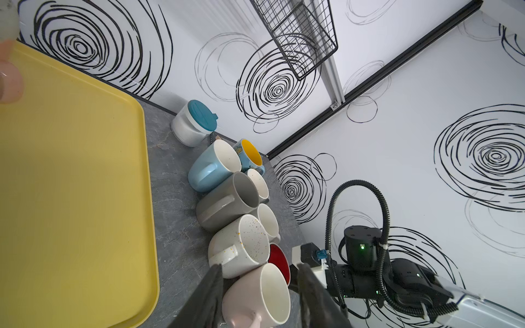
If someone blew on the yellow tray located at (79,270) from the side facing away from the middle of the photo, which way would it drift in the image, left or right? Right.
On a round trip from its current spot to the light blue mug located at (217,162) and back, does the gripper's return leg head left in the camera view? No.
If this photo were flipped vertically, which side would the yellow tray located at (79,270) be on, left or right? Left.
